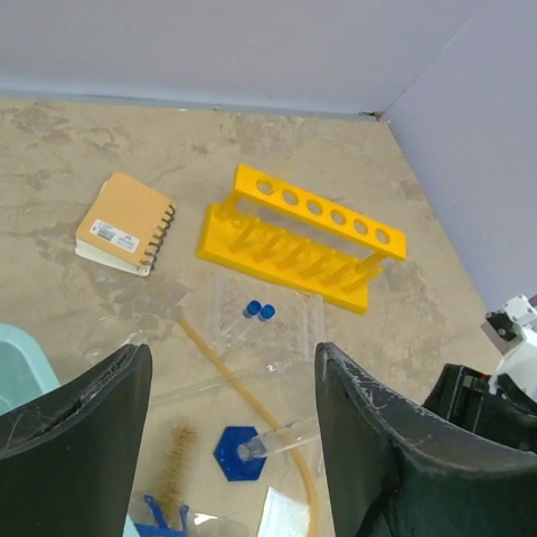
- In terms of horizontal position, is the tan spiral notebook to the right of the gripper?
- no
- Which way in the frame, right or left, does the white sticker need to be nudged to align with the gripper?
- right
